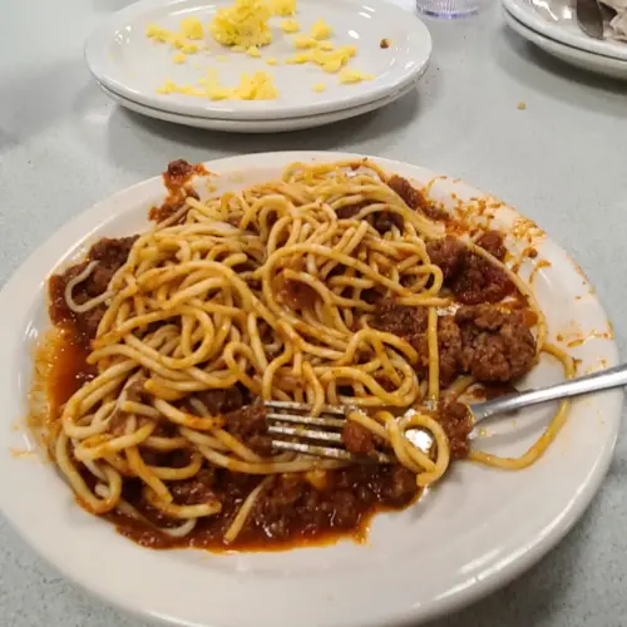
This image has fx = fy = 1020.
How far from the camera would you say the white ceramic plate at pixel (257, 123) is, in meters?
Somewhere near 0.609 m.

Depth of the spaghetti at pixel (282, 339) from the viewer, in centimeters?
Estimated at 47.9 cm.

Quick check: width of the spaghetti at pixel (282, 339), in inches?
It's about 7.0 in across.

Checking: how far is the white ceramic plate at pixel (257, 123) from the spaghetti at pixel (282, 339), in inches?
Close to 7.2 in.

